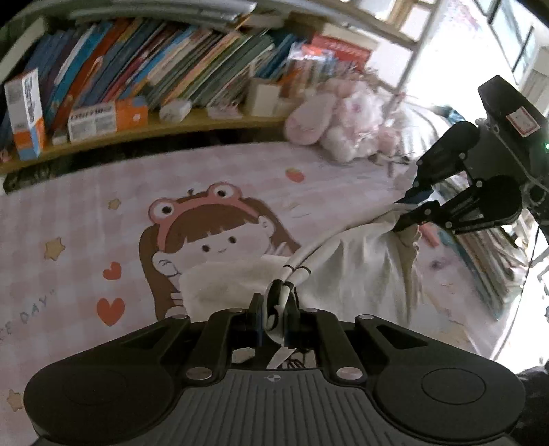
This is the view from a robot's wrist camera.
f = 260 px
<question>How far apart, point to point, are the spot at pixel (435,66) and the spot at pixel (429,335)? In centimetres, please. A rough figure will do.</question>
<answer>~136cm</answer>
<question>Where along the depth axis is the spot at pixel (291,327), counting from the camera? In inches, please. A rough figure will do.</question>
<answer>Depth: 4in.</answer>
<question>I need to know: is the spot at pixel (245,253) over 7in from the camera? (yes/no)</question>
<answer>Yes.</answer>
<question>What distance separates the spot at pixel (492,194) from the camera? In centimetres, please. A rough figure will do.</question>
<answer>I'd say 17cm.</answer>
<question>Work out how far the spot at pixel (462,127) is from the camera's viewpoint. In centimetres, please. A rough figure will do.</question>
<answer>It's roughly 20cm from the lens.</answer>
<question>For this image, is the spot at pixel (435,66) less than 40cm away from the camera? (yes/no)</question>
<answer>No.</answer>
